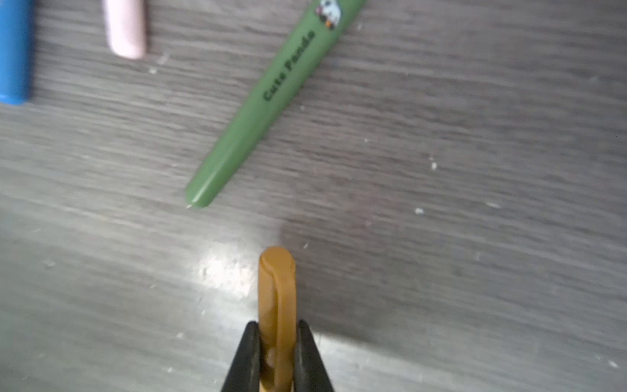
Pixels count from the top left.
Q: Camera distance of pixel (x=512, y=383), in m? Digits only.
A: 0.103
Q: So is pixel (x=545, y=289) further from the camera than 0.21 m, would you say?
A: No.
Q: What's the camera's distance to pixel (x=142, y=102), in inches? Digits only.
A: 3.3
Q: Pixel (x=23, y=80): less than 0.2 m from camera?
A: Yes.
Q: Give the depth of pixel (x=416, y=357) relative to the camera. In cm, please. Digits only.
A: 10.3
